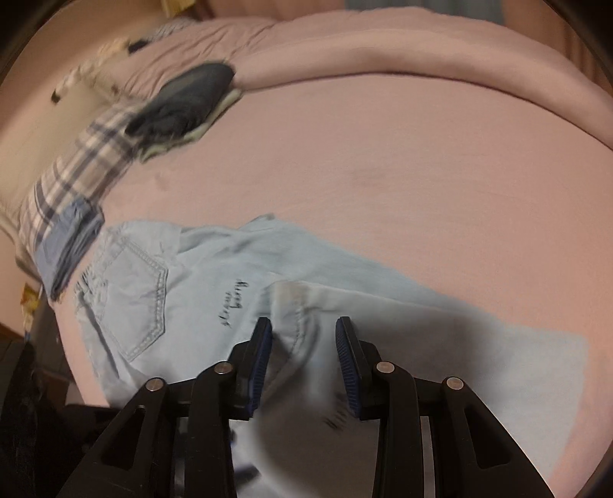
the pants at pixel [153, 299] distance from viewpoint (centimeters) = 17.1
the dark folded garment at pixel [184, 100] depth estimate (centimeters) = 33.9
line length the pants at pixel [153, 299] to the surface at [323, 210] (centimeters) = 16.1
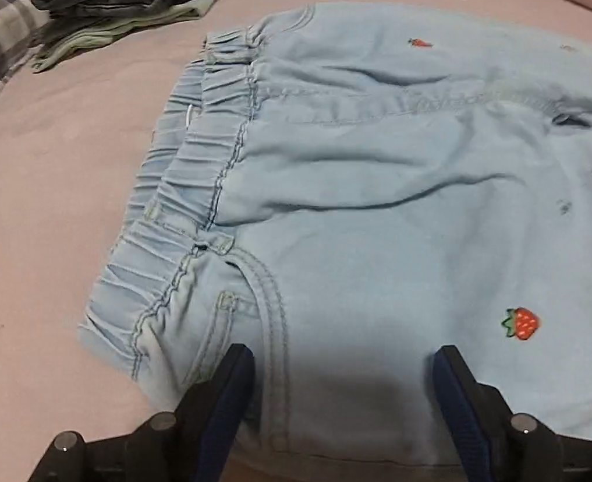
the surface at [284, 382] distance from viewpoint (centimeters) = 11.0
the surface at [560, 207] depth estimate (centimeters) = 13.7
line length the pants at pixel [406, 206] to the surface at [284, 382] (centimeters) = 8.6
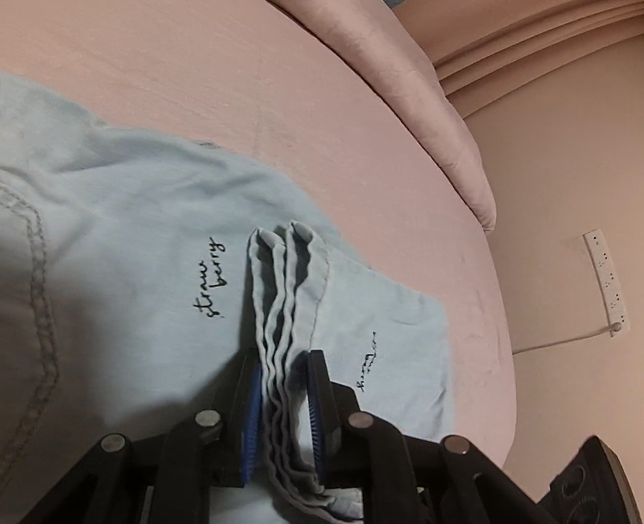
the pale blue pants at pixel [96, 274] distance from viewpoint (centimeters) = 8.9
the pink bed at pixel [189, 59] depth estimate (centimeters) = 18.0
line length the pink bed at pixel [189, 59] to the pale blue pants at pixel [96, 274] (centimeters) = 17.8
